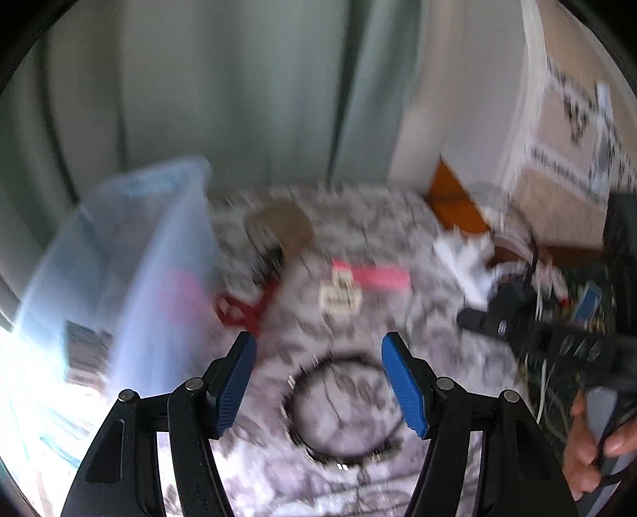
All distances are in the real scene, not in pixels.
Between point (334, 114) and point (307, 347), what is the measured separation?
0.33 meters

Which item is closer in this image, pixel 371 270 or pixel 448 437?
pixel 448 437

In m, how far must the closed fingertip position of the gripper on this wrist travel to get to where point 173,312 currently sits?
0.13

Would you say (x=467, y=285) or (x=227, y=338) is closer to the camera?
(x=227, y=338)

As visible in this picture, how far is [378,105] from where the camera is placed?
1.021 ft

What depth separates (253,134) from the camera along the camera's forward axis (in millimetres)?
330

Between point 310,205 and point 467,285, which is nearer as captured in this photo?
point 467,285

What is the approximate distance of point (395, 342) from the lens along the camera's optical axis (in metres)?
0.10

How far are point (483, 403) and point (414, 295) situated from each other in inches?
9.58

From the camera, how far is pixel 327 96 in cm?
28.3

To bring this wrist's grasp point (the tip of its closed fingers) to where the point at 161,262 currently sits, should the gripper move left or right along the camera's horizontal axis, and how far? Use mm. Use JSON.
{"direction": "left", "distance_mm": 114}

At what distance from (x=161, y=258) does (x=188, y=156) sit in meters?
0.27

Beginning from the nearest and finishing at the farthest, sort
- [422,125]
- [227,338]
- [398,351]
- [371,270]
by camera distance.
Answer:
[398,351]
[227,338]
[371,270]
[422,125]

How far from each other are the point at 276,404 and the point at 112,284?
1.040ft

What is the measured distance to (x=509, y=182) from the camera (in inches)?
9.60

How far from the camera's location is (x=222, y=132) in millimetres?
311

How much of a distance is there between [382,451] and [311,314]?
17.1 cm

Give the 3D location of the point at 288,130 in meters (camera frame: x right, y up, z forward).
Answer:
(-0.046, 0.215, 0.325)

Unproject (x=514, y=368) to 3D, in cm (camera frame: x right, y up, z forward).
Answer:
(25.7, -12.6, 22.3)

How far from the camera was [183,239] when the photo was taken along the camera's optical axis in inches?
7.74

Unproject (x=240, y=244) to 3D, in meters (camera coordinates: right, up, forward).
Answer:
(-0.115, 0.041, 0.346)

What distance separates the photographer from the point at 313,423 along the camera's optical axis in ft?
0.66

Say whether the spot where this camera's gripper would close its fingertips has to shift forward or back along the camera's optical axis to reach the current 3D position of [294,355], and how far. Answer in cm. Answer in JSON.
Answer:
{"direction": "forward", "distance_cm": 11.6}

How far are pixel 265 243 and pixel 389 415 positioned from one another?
10.11 inches

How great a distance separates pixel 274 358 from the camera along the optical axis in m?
0.24

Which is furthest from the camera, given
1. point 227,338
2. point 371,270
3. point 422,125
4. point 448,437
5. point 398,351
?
point 422,125

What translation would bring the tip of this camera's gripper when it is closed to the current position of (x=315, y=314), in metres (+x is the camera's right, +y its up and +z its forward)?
(-0.003, -0.015, 0.148)
